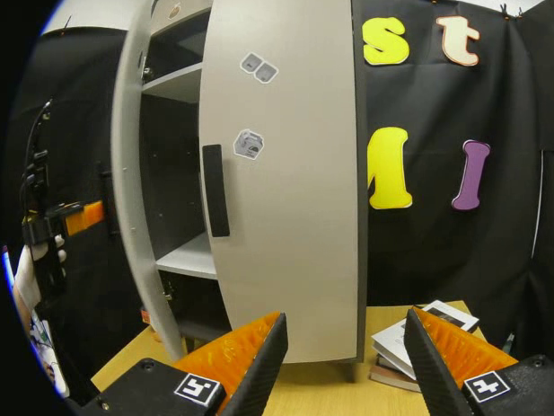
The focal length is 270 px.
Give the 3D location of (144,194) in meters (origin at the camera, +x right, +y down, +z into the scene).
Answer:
(-0.334, -0.042, 0.603)

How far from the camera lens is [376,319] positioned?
28.61 inches

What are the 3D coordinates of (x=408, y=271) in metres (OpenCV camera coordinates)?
(0.504, 0.284, 0.949)

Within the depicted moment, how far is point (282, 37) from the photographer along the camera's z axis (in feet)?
1.154

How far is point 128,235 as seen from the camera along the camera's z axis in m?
0.542

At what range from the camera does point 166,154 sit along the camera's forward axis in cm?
68.2

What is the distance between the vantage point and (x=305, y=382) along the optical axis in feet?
1.741

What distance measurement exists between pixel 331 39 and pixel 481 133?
80.5 cm

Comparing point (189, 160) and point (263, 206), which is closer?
point (263, 206)

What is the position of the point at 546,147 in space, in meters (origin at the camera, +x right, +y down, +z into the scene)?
(1.061, -0.320, 0.643)

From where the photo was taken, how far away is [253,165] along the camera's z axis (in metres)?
0.406

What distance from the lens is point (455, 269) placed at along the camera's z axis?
899 mm

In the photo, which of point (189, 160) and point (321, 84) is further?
point (189, 160)

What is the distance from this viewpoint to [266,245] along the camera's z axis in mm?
432

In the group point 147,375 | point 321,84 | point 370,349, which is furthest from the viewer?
point 370,349

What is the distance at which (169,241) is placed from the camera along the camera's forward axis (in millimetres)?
683

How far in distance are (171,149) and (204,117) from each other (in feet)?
1.182

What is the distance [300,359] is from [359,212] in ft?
1.210

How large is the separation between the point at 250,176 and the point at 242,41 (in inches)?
10.38

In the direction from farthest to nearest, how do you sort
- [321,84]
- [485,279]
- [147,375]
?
[485,279] > [321,84] > [147,375]

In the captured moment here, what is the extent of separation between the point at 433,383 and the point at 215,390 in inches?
3.34

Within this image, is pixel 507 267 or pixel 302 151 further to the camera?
pixel 507 267

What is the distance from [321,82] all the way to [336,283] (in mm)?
366
